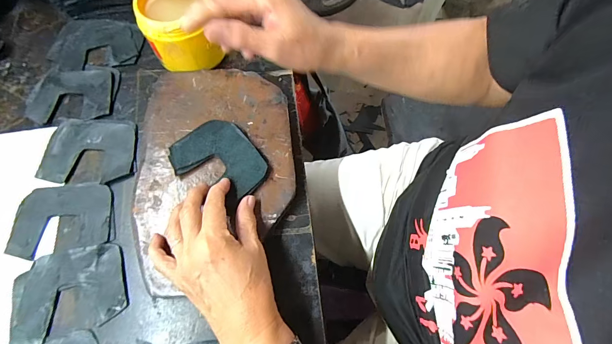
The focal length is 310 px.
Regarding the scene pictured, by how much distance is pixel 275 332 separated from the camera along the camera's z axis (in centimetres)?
25.5

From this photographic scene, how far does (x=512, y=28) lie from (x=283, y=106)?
239 millimetres

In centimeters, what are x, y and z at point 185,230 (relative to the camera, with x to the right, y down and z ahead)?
(-10.6, 5.1, 27.5)

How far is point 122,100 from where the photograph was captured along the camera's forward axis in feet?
1.349

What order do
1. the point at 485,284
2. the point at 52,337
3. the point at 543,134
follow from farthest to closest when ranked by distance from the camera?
the point at 52,337
the point at 485,284
the point at 543,134

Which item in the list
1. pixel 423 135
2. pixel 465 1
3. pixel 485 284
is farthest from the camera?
pixel 465 1

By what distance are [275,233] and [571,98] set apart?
0.888ft

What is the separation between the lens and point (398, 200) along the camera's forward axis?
401 millimetres

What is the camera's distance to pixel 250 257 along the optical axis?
0.895 ft

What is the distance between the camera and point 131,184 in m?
0.362

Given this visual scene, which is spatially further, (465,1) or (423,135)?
(465,1)

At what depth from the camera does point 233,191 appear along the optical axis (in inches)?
12.94

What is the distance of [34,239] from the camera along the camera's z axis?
1.098 feet

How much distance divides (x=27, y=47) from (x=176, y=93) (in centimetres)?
25.8

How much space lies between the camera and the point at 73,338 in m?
0.298

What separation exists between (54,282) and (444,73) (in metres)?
0.455

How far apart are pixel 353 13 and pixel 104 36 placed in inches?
49.27

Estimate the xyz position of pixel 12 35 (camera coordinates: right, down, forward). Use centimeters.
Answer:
(-42.9, -19.9, 45.7)

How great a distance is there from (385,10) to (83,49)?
137.3 cm

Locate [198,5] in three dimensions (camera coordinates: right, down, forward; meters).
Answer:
(-0.091, -0.141, 0.264)

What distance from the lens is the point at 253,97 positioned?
0.388m

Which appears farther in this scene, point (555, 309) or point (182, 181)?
point (182, 181)

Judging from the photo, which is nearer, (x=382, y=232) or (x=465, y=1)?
(x=382, y=232)
